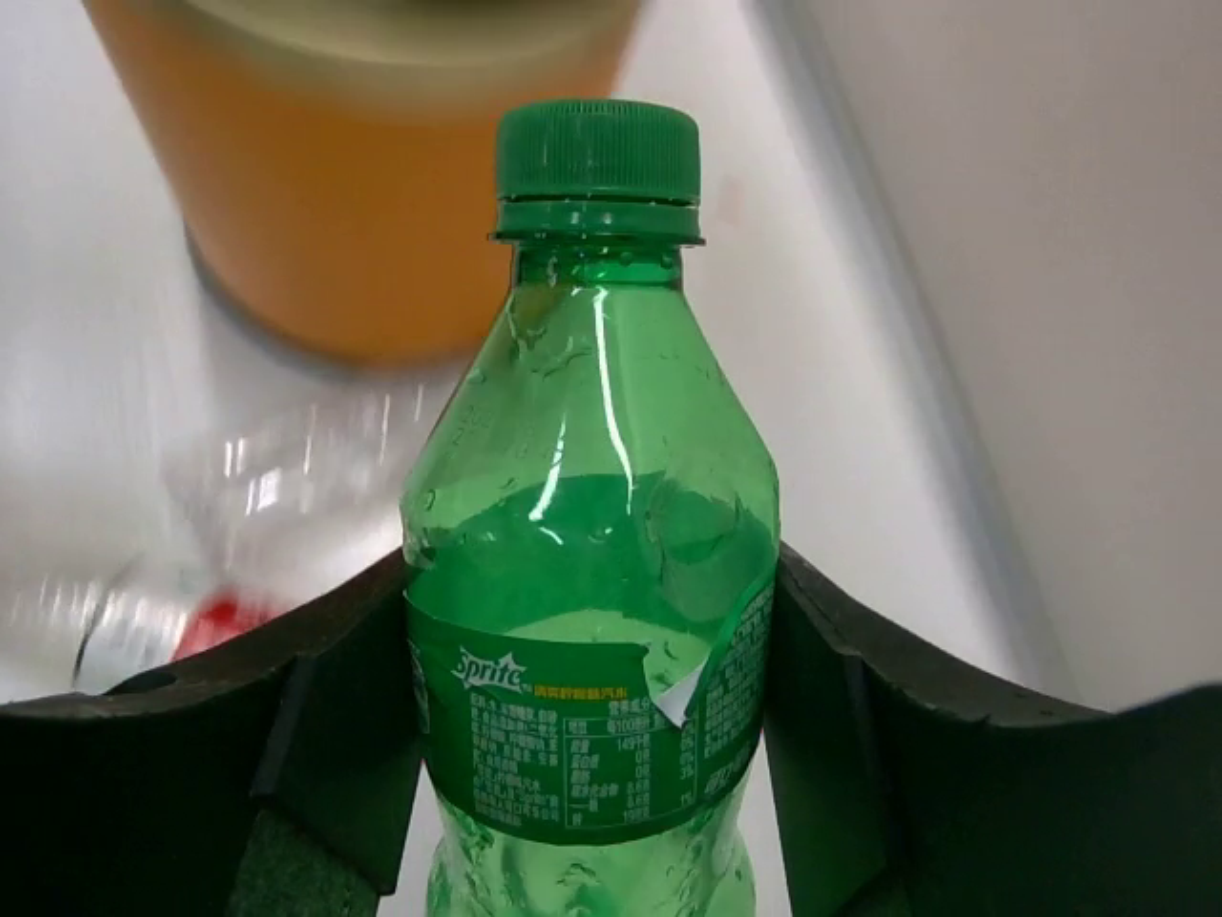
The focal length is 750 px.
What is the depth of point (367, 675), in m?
0.100
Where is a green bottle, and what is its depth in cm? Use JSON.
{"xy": [592, 526], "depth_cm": 9.4}
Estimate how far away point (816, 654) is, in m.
0.094
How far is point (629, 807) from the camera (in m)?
0.098
